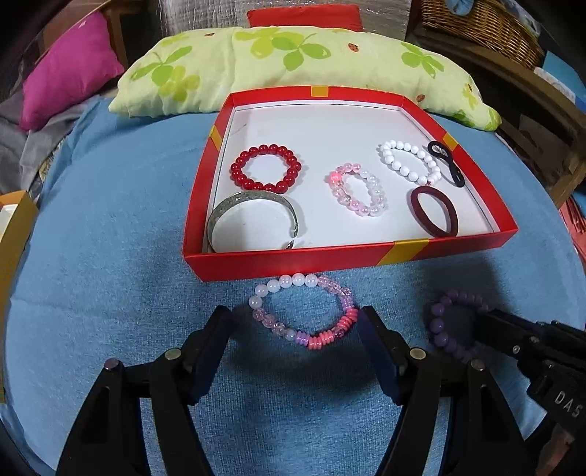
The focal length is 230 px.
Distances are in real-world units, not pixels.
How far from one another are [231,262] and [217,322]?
0.033m

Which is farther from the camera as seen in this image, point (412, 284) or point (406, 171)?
point (406, 171)

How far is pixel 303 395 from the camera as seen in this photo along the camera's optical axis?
0.333ft

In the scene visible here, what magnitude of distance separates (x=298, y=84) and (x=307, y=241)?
0.265 meters

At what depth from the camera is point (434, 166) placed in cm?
18.5

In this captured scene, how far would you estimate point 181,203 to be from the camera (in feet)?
0.565

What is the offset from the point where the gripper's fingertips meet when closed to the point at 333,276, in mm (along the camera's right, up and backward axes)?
(25, 20, -6)

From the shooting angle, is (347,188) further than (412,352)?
Yes

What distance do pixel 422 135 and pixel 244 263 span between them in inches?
11.08

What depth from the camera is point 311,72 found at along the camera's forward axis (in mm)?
253

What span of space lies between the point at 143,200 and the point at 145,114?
22.8 cm

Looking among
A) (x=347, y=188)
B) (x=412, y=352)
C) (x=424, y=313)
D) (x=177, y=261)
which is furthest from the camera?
(x=347, y=188)

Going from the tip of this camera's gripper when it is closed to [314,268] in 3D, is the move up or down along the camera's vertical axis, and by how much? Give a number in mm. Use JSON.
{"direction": "up", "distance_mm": 25}

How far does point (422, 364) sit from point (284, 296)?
0.279 feet

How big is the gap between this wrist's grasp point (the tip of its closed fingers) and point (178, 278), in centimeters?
7.7

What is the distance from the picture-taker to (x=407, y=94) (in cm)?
26.7

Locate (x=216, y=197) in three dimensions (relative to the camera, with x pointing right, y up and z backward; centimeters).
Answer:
(-6.1, 4.3, -16.9)

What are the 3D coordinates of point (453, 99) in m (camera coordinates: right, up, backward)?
(0.297, 0.283, -0.262)

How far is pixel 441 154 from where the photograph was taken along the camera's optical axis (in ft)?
0.662

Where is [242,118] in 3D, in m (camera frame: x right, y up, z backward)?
(-0.064, 0.169, -0.245)

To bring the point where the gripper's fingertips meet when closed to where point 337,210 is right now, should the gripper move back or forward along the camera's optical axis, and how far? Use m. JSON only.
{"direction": "forward", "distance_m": 0.030}

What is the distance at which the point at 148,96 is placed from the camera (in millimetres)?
227

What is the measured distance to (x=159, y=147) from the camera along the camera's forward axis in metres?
0.231

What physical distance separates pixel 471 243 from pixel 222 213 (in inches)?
7.43

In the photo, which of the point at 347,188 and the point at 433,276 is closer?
the point at 433,276

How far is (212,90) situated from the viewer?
0.251m

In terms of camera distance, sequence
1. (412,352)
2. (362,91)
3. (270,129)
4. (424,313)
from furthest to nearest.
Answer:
(362,91) > (270,129) > (424,313) > (412,352)
